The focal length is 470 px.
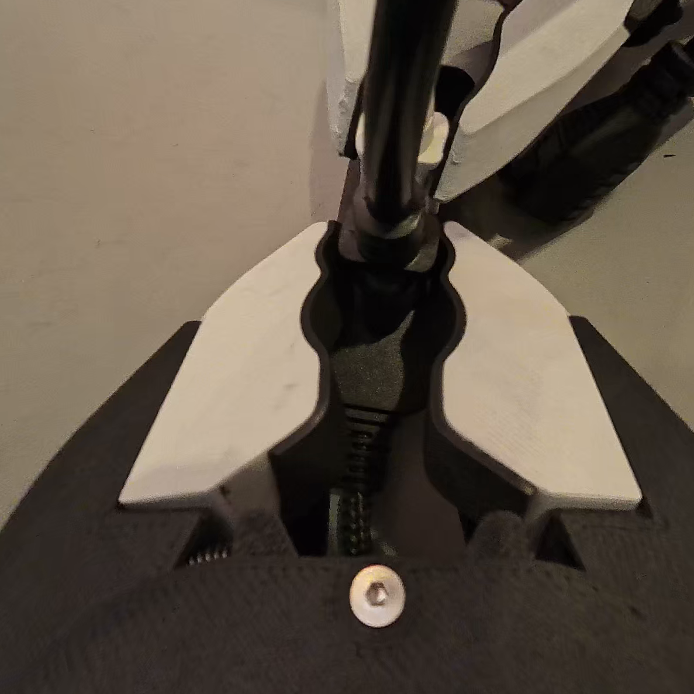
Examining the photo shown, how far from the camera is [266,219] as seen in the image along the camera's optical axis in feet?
0.57

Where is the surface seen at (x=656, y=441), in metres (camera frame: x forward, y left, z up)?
(0.069, -0.047, -0.013)

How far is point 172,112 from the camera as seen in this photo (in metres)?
0.19

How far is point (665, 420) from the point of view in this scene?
7.1 centimetres

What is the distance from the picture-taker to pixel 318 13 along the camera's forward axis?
0.19 metres

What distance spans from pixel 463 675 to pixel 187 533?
0.118 feet

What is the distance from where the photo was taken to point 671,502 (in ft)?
0.20

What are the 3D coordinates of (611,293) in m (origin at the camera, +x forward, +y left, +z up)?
(0.161, -0.097, 0.021)

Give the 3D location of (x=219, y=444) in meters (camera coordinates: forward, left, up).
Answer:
(0.076, 0.018, -0.013)

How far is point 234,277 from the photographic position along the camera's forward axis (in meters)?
0.17

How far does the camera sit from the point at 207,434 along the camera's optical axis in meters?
0.08

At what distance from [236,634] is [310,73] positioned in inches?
7.73

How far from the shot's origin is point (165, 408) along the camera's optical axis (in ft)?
0.27

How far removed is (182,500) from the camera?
0.07 metres
